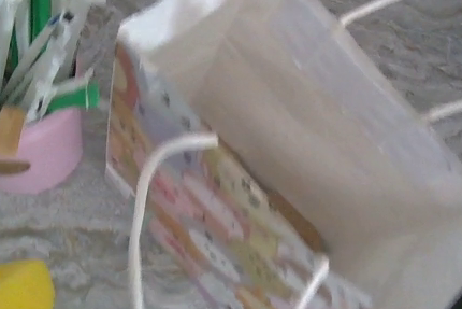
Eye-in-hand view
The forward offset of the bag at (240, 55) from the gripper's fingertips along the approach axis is 258 mm.
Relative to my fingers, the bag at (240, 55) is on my left.
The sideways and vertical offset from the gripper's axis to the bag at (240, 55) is 17 mm to the left and 23 mm down.
